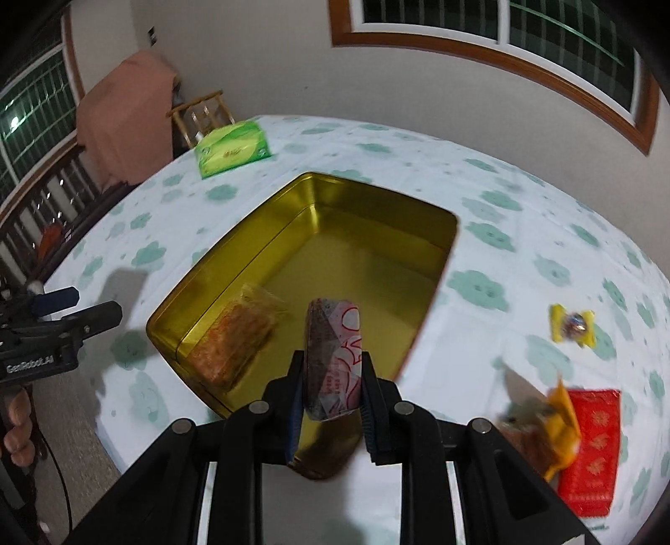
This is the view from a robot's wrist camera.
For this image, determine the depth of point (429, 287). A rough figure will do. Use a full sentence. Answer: The distance between the lens and point (429, 287) is 22 cm.
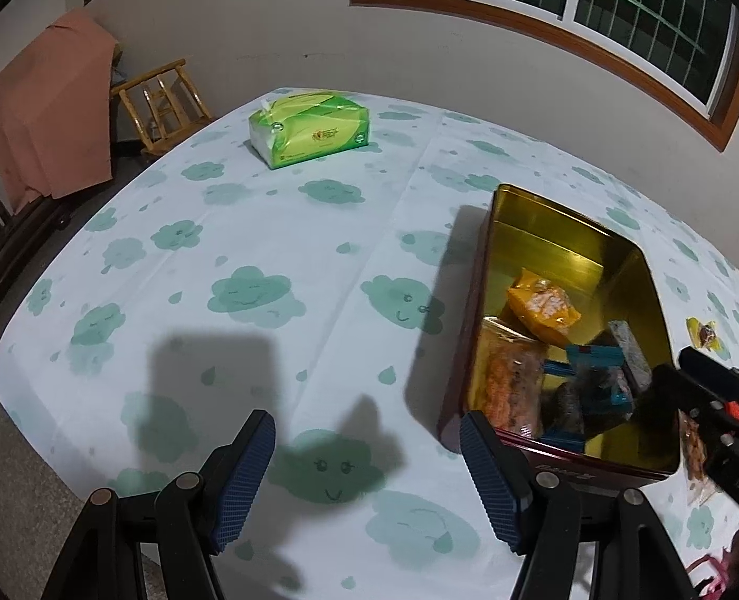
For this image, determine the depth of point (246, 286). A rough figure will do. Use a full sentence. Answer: The distance between the lens and point (246, 286) is 25 cm.
